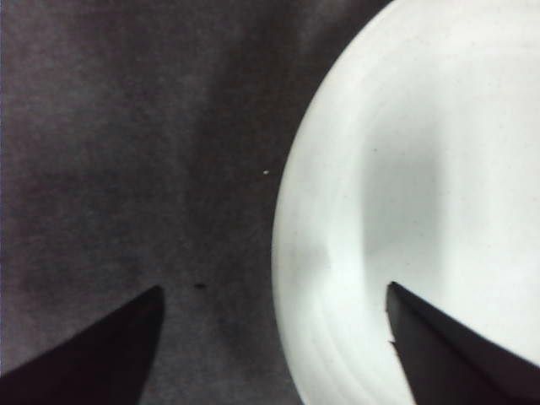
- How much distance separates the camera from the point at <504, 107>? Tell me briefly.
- It's 0.149 m away.
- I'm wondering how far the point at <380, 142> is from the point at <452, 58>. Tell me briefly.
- It's about 0.038 m.
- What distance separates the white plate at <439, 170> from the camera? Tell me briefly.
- That's 0.148 m.
